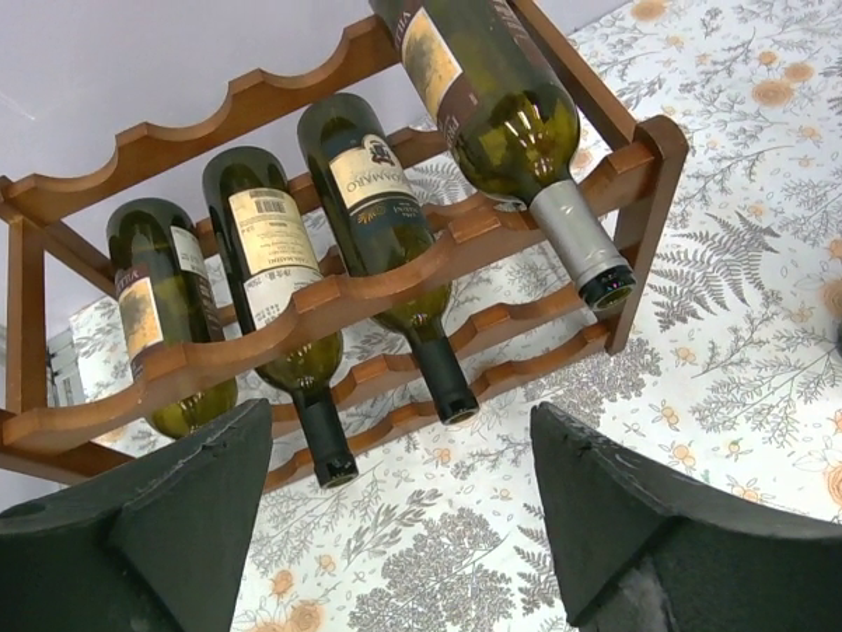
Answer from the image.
To centre the reddish-brown wine rack located at x=28, y=437 in the photo, should the camera be panned right or left?
left
If the image were mirrored left to right before planning, on which side, left or right, would the wine bottle located at x=166, y=294 appear?
right
